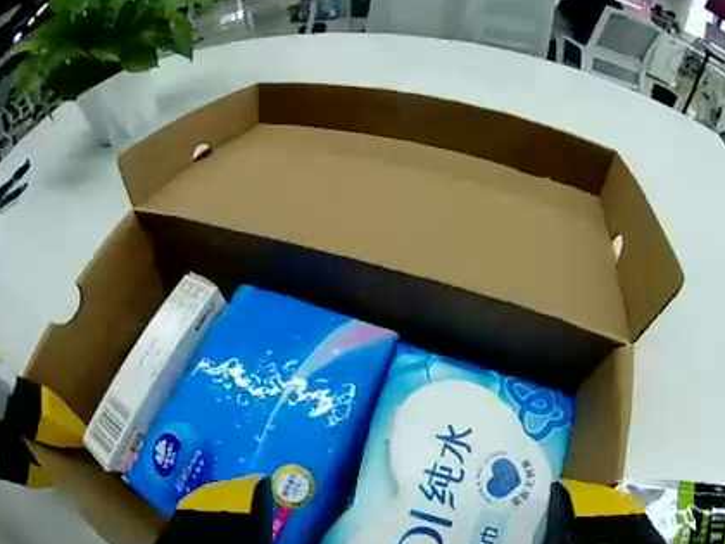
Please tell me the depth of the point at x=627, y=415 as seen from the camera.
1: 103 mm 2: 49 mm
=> 1
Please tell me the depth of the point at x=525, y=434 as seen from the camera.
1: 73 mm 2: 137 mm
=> 2
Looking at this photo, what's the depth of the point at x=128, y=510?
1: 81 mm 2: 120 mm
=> 2
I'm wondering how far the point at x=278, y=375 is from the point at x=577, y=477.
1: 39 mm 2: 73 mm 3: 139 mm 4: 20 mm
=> 3
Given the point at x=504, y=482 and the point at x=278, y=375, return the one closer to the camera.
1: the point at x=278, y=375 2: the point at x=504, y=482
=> 2
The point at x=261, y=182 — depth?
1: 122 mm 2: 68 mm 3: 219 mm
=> 3
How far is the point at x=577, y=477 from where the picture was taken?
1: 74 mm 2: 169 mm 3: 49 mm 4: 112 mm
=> 4
